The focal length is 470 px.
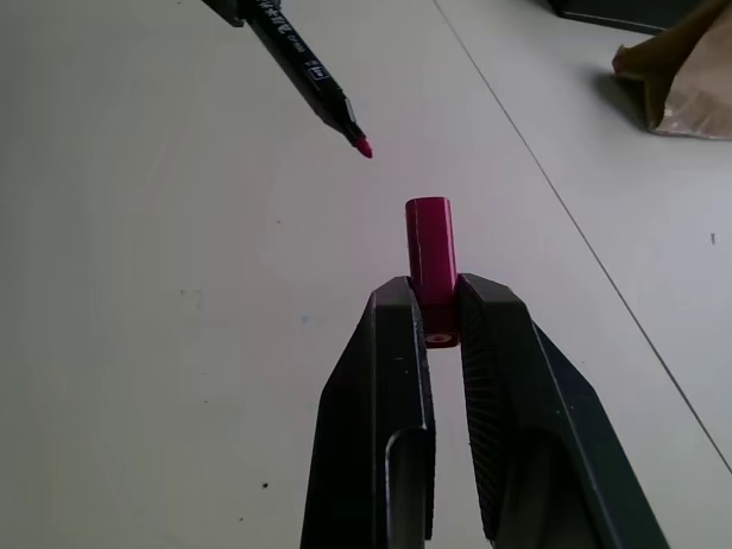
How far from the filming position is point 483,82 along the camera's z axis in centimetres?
37.1

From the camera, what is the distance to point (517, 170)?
318 mm

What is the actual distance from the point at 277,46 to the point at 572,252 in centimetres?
21.3

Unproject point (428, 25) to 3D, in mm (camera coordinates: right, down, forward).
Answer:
(53, -211, 390)

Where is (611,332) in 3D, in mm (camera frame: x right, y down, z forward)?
(139, 32, 262)

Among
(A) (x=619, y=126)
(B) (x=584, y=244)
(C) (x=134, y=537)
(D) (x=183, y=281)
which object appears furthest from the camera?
(A) (x=619, y=126)

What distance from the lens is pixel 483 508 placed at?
2.95 inches

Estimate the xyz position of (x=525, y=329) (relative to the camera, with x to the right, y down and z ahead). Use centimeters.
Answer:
(2.5, 0.8, 7.1)

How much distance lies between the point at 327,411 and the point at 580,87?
44.0 cm

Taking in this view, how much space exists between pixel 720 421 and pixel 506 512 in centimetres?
25.4

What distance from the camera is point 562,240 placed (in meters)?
0.291

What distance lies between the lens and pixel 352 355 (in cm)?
7.1

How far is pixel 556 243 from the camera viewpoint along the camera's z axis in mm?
288

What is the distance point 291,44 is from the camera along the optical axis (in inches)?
6.30

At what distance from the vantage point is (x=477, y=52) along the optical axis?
38.9cm

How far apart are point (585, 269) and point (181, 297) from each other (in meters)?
0.229

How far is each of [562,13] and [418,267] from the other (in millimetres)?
483

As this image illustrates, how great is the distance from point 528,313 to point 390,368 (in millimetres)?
25

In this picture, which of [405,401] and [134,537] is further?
[134,537]

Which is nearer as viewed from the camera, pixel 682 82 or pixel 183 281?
pixel 183 281

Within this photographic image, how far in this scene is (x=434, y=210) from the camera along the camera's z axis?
3.98 inches

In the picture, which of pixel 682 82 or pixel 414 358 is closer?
pixel 414 358

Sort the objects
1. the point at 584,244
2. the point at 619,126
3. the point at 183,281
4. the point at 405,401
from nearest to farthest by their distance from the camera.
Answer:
1. the point at 405,401
2. the point at 183,281
3. the point at 584,244
4. the point at 619,126
